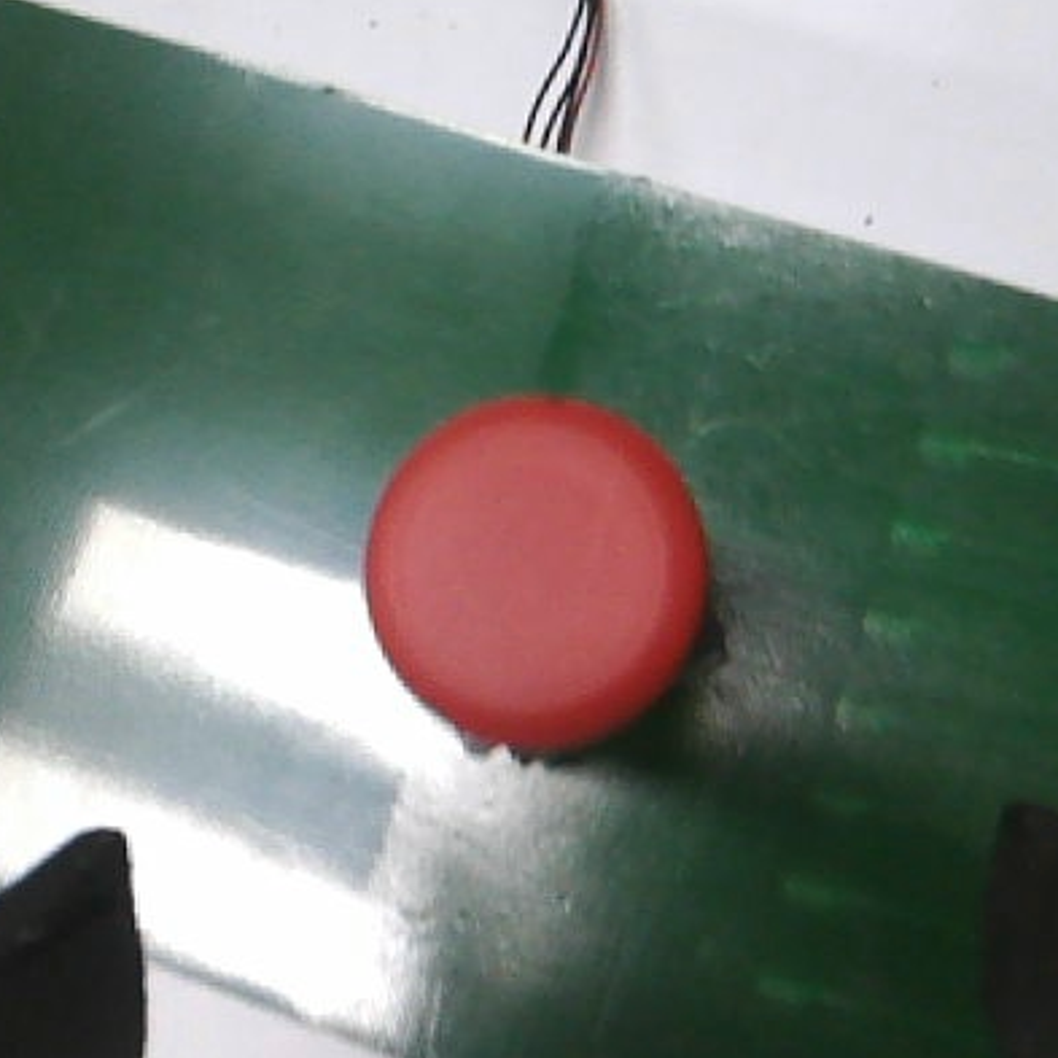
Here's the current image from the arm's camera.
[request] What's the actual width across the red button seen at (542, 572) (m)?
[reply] 0.040 m
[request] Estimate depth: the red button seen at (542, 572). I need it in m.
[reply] 0.145 m
